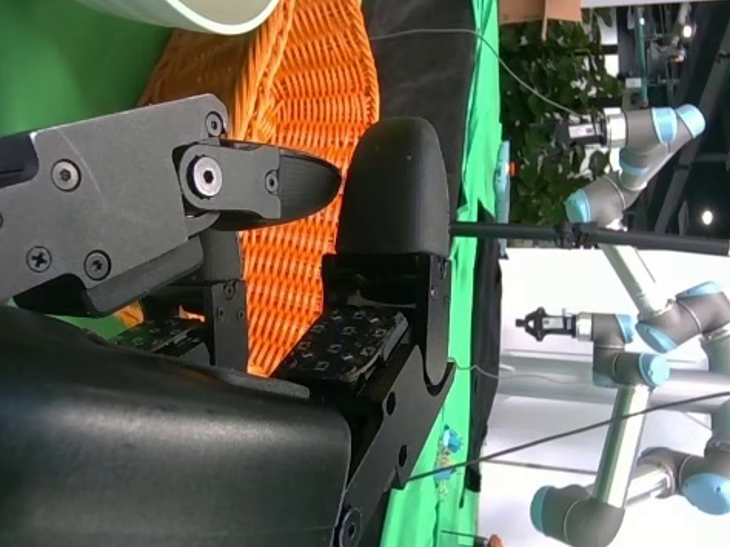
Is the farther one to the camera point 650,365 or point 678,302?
point 678,302

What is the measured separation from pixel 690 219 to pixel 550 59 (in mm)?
2171

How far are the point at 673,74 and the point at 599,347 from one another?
17.871 ft

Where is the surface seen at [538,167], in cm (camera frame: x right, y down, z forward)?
(136.5, -83.9, 474.1)

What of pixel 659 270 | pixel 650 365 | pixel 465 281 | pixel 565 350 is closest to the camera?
pixel 465 281

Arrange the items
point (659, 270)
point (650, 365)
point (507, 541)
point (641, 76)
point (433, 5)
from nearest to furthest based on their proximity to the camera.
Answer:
point (433, 5), point (650, 365), point (507, 541), point (659, 270), point (641, 76)

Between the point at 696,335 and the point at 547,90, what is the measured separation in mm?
3758

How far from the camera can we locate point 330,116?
1.566ft

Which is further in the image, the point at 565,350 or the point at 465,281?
the point at 565,350

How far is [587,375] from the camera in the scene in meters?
1.656

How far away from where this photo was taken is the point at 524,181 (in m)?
4.721

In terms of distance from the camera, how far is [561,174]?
471.4cm

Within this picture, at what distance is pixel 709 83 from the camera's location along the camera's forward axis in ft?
18.396

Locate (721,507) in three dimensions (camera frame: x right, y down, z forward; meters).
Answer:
(0.884, 0.581, 1.474)

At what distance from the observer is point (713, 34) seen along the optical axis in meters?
5.367

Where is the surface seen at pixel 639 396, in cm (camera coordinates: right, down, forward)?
(63.0, 28.3, 137.0)

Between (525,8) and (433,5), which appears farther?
(525,8)

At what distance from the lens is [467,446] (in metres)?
1.205

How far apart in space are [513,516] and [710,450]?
638 mm

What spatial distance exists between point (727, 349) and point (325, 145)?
5.217 feet

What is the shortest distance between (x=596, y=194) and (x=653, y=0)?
169.5 cm

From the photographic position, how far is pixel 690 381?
1.642 meters

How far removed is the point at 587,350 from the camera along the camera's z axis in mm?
1587
